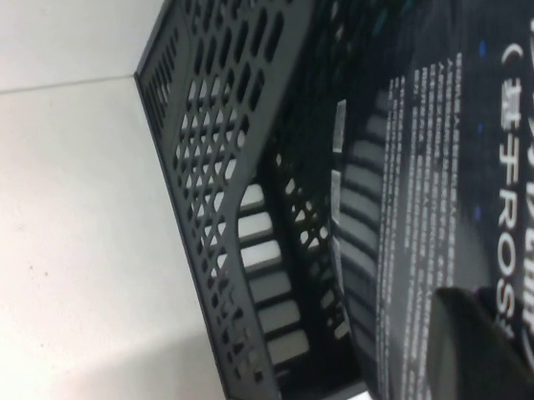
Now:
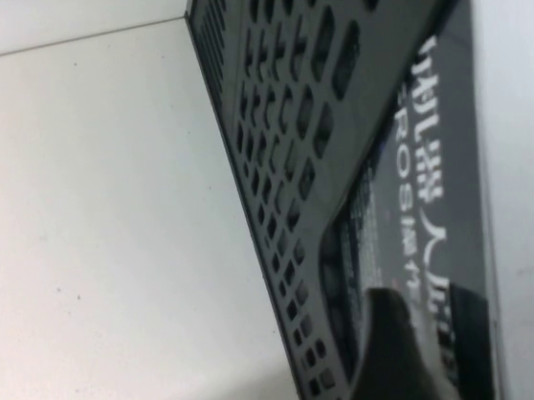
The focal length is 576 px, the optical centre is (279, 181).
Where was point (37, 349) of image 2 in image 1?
[0, 328]
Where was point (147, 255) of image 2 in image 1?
[91, 256]
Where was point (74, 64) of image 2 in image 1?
[37, 109]
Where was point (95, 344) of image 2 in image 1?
[47, 325]
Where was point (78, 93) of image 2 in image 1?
[40, 131]
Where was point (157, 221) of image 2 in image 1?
[99, 230]
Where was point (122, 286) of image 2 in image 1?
[70, 280]
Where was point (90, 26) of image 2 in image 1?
[51, 82]
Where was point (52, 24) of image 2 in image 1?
[22, 79]
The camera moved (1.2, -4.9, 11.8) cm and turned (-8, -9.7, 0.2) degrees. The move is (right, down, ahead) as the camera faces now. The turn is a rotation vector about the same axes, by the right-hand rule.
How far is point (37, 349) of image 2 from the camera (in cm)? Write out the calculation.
Same point in image 1: (0, 328)
Lens distortion: small
With the camera's turn undone = (0, 328) rotated by (8, 9.7, -0.2) degrees = (118, 239)
Disparity in y = 239 - 349 = -110 px
Pixels from centre = 239 - 181 = 58 px
Depth = (focal length · move down - pixels from centre · move ahead) / disparity = (576 · (-4.9) - 58 · 11.8) / (-110) = (-2822.4 - 684.4) / (-110) = -3506.8 / (-110) = 31.9 cm
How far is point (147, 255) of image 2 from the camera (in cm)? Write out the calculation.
Same point in image 1: (91, 256)
Lens distortion: small
With the camera's turn undone = (91, 256) rotated by (8, 9.7, -0.2) degrees = (196, 174)
Disparity in y = 174 - 255 = -81 px
Pixels from centre = 174 - 181 = -7 px
Depth = (focal length · move down - pixels from centre · move ahead) / disparity = (576 · (-4.9) - (-7) · 11.8) / (-81) = (-2822.4 - (-82.6)) / (-81) = -2739.8 / (-81) = 33.8 cm
